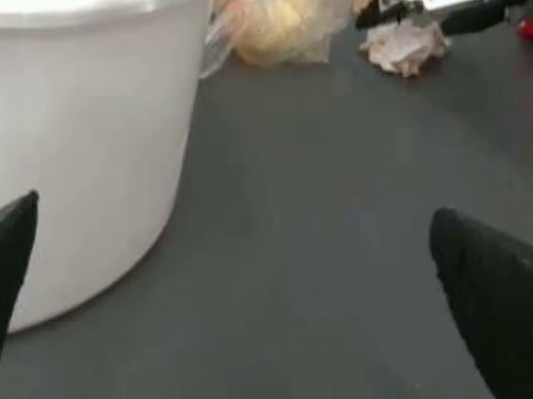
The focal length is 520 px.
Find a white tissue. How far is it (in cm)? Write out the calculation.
Pixel: (399, 46)
Edges: (368, 58), (446, 38)
Size in the image = sqrt((446 - 368)^2 + (58 - 38)^2) = 81 px
Actual size: about 6.5 cm
Depth = focal length * actual size / size in the image = 520 * 6.5 / 81 = 41.7 cm
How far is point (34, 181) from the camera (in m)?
0.157
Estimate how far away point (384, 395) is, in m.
0.184
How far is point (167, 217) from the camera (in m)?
0.235
